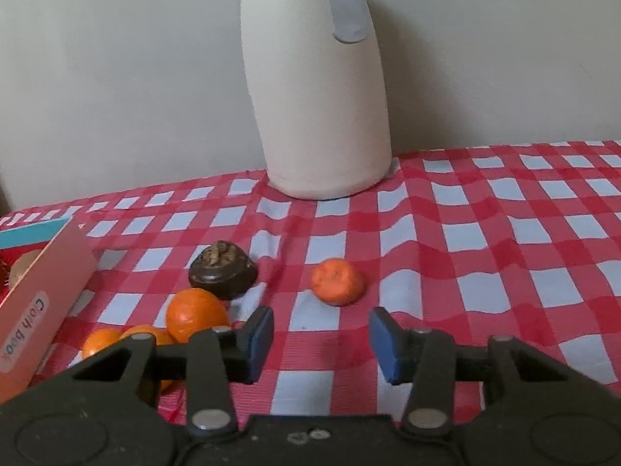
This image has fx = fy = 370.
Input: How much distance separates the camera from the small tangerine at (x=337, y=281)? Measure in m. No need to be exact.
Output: 0.21 m
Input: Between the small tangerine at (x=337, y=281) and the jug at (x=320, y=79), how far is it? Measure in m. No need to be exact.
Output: 0.16 m
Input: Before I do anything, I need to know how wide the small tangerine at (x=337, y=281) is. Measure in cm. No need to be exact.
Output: 3 cm
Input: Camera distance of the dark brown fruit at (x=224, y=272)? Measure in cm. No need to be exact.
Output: 23 cm
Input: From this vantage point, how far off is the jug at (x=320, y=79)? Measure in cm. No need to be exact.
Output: 27 cm
